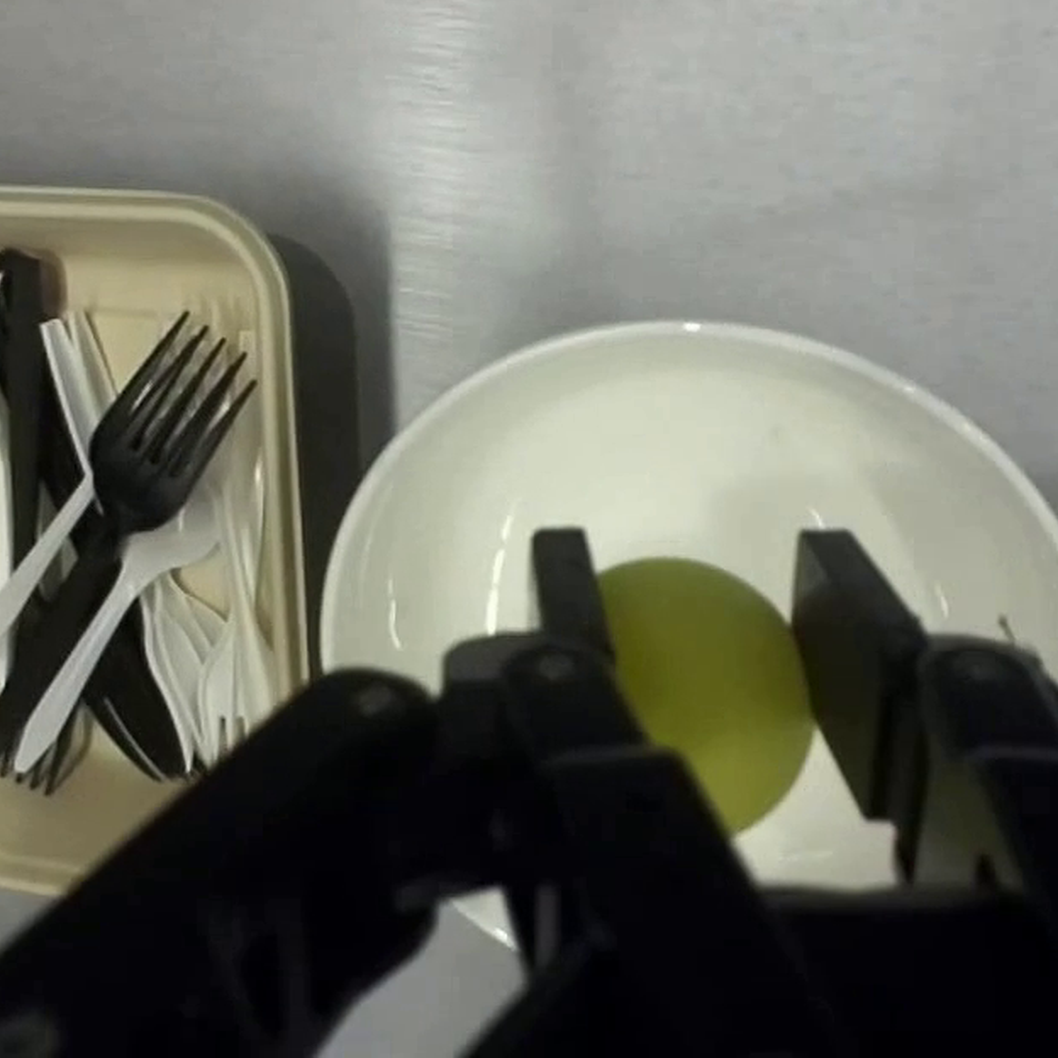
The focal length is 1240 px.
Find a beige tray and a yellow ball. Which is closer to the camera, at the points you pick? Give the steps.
Beige tray: pixel (139, 283), depth ≈ 36.9 cm
Yellow ball: pixel (712, 679), depth ≈ 15.8 cm
Depths: 15.8 < 36.9
Closer to the camera: yellow ball
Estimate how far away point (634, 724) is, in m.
0.117
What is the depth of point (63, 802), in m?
0.418
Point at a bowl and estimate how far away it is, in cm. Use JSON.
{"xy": [697, 436], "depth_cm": 32.8}
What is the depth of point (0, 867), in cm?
40.0
